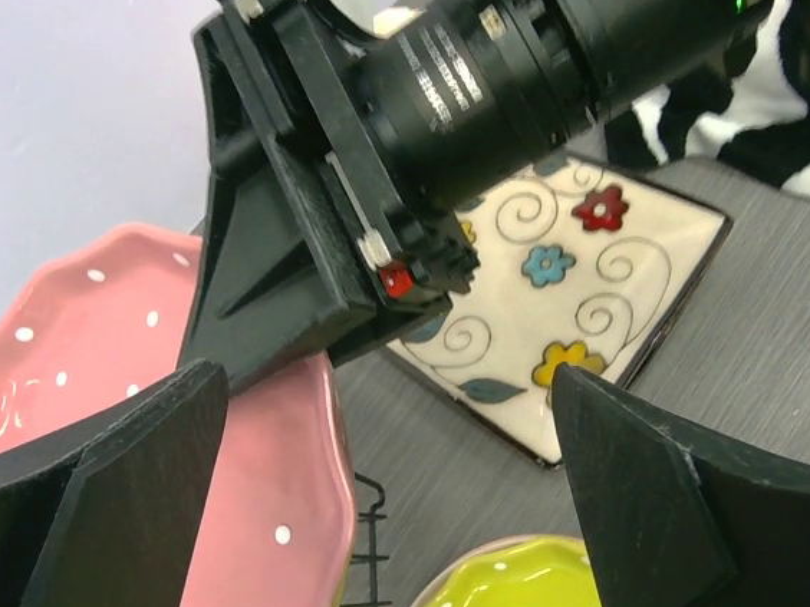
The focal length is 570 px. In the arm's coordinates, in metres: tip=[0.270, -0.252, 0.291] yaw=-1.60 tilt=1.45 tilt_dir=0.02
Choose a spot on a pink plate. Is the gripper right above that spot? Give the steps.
Pink plate: pixel (92, 332)
Where the gripper would land: (561, 541)
Error right in the picture ≈ -0.130 m
Error up in the picture ≈ 0.045 m
Picture right, in the arm's axes = (cos(yaw), sin(yaw)) = (cos(-1.60), sin(-1.60)) = (-0.029, -1.000)
Picture up, in the arm's axes = (-sin(yaw), cos(yaw)) = (1.000, -0.029)
Move = error right × picture right + error up × picture up = -0.130 × (-0.029, -1.000) + 0.045 × (1.000, -0.029) = (0.049, 0.129) m
Goal = tip + move = (0.270, -0.252) + (0.049, 0.129) = (0.319, -0.123) m
Distance to move = √(0.049² + 0.129²) = 0.138 m
Lined up (within 0.02 m)? 0.138 ≥ 0.02, so no
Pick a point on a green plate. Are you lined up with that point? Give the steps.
Green plate: pixel (526, 594)
Where the gripper would land: (561, 541)
Error right in the picture ≈ -0.017 m
Error up in the picture ≈ -0.035 m
Picture right, in the arm's axes = (cos(yaw), sin(yaw)) = (cos(-1.60), sin(-1.60)) = (-0.029, -1.000)
Picture up, in the arm's axes = (-sin(yaw), cos(yaw)) = (1.000, -0.029)
Move = error right × picture right + error up × picture up = -0.017 × (-0.029, -1.000) + (-0.035) × (1.000, -0.029) = (-0.035, 0.018) m
Goal = tip + move = (0.270, -0.252) + (-0.035, 0.018) = (0.235, -0.234) m
Distance to move = √((-0.035)² + 0.018²) = 0.039 m
Lined up (within 0.02 m)? 0.039 ≥ 0.02, so no
